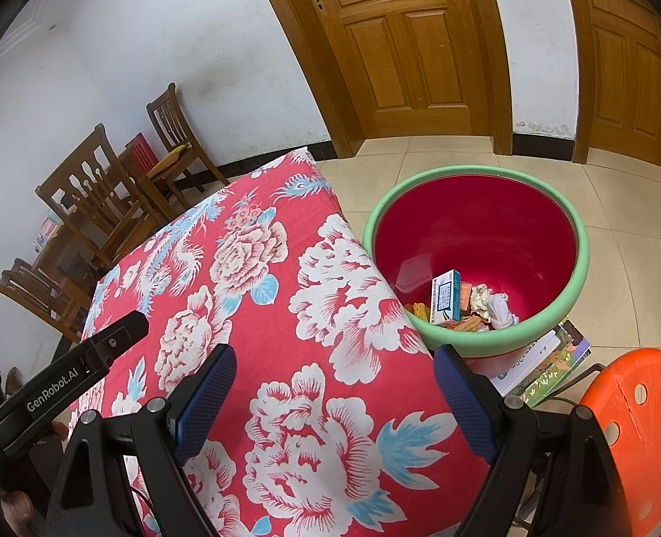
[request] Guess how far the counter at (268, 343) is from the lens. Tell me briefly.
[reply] The depth of the counter at (268, 343) is 0.229 metres.
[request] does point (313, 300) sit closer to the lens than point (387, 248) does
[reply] Yes
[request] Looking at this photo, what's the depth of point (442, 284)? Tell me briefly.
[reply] From the lens, point (442, 284) is about 0.423 metres away.
